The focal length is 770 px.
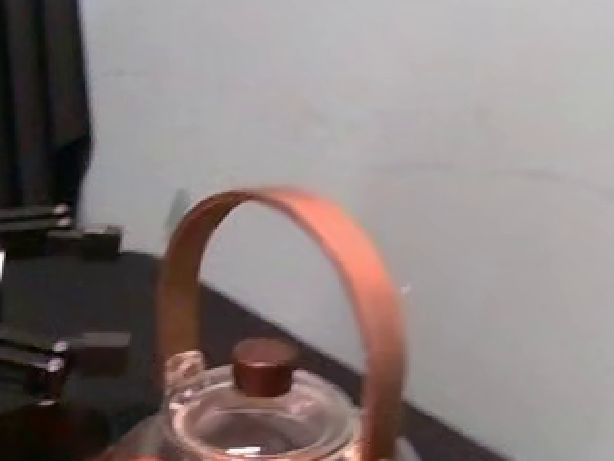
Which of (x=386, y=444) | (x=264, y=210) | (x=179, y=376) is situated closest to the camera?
(x=386, y=444)

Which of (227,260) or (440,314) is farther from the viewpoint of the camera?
(227,260)

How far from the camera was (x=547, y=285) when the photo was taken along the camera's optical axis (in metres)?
0.450

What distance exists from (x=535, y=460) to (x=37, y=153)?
750 mm

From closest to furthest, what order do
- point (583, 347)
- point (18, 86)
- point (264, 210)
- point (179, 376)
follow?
point (179, 376) → point (583, 347) → point (264, 210) → point (18, 86)

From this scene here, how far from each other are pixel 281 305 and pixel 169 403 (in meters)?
0.368

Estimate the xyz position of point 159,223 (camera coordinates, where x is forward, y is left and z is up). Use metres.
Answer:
(0.885, 0.162, 0.006)

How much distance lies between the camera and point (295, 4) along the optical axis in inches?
25.23

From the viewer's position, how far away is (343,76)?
1.961 ft

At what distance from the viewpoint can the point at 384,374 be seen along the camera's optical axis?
0.263m

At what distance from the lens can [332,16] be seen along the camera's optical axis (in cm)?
60.3

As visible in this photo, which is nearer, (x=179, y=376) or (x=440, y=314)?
(x=179, y=376)

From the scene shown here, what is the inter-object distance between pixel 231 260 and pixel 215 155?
0.103 meters

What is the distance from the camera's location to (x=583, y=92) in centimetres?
42.0

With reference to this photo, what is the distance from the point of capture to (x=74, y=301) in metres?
0.721

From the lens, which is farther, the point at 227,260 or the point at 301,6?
the point at 227,260

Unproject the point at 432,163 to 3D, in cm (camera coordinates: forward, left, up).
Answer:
(52.3, -8.7, 4.6)

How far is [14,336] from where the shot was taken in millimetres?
327

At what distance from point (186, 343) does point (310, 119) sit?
12.57 inches

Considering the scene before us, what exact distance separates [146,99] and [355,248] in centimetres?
66.0

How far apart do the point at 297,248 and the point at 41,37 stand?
0.520 m

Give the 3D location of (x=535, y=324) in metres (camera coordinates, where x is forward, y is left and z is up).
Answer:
(0.459, -0.142, -0.058)

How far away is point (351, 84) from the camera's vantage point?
1.933 feet
